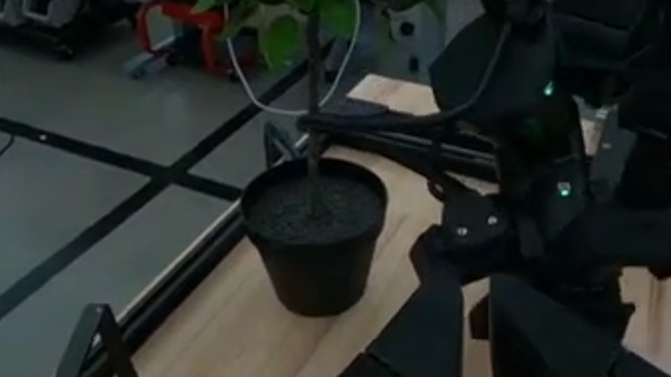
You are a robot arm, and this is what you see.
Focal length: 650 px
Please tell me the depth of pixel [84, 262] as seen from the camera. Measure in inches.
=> 83.7
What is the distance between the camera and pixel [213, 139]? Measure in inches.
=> 107.8
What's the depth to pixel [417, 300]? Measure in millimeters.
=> 90
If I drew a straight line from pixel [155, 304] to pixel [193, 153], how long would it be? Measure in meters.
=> 2.119
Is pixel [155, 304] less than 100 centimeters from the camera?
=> Yes.
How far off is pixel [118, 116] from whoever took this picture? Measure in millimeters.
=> 2902
